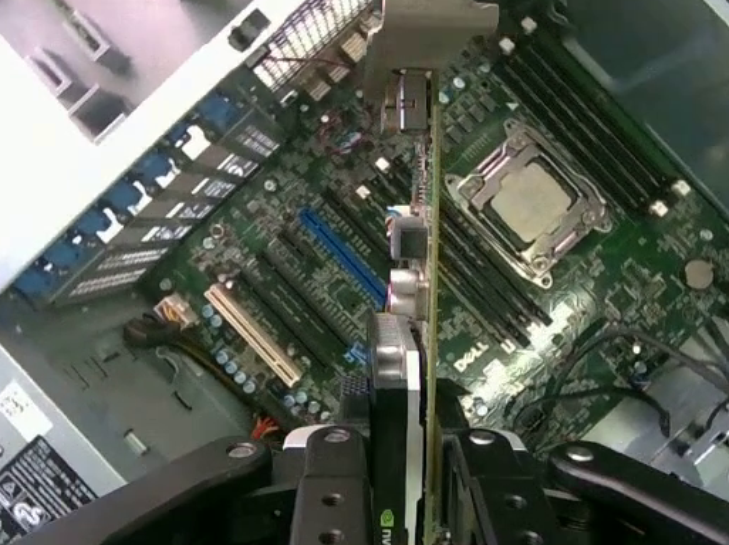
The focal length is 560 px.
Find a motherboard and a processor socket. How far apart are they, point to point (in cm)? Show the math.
Motherboard: pixel (574, 234), depth ≈ 37.7 cm
Processor socket: pixel (530, 203), depth ≈ 37.5 cm
Offset across the image ≈ 3.7 cm
Depth offset = 37.7 − 37.5 = 0.2 cm
Straight-line distance = √(offset across the image² + depth offset²) = √(3.7² + 0.2²) = 3.7 cm
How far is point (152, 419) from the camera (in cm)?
29.5
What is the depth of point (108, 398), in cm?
27.8
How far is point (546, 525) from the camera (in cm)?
7.6
